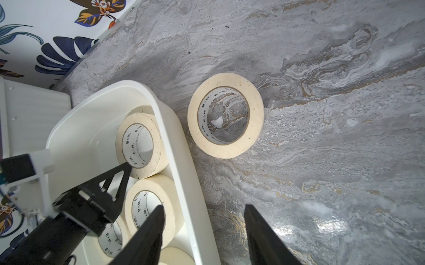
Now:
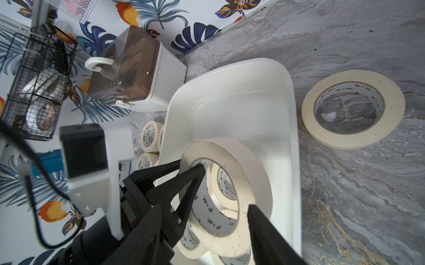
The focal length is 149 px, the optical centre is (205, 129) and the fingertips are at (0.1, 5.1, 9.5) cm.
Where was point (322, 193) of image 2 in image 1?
[232, 203]
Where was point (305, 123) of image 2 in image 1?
[194, 140]
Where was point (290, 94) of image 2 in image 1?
[160, 121]
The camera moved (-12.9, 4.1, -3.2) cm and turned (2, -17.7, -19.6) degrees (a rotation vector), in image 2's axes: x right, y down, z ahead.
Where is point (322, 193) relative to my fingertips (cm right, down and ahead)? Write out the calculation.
In image 1: (232, 203)
Lens distortion: small
Corrected for the turn = (232, 203) rotated by (-2, 17.7, 19.6) degrees = (252, 230)
Parallax in x = 252 - 322 = -70 px
Pixels from centre = 252 - 205 = 47 px
Depth = (focal length * move right - pixels from centre * move ahead) / parallax = (149 * (-12.9) - 47 * (-3.2)) / (-70) = (-1922.1 - (-150.4)) / (-70) = -1771.7 / (-70) = 25.3 cm
Right of the camera ≈ 19.9 cm
Down from the camera ≈ 10.2 cm
Offset = (right, down, depth) - fingertips = (19.9, 10.2, 25.3) - (0.1, 5.1, 9.5) = (19.8, 5.1, 15.8) cm
Between the fingers? no
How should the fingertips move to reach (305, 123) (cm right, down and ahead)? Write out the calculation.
In image 1: (194, 140)
Lens distortion: small
Corrected for the turn = (194, 140) rotated by (-2, 17.7, 19.6) degrees = (236, 149)
Parallax in x = 236 - 305 = -69 px
Pixels from centre = 236 - 205 = 31 px
Depth = (focal length * move right - pixels from centre * move ahead) / parallax = (149 * (-12.9) - 31 * (-3.2)) / (-69) = (-1922.1 - (-99.2)) / (-69) = -1822.9 / (-69) = 26.4 cm
Right of the camera = (x - centre x) * depth / focal length = (305 - 205) * 26.4 / 149 = 17.7 cm
Down from the camera = (y - centre y) * depth / focal length = (123 - 129) * 26.4 / 149 = -1.1 cm
Offset = (right, down, depth) - fingertips = (17.7, -1.1, 26.4) - (0.1, 5.1, 9.5) = (17.6, -6.2, 16.9) cm
Between the fingers? no
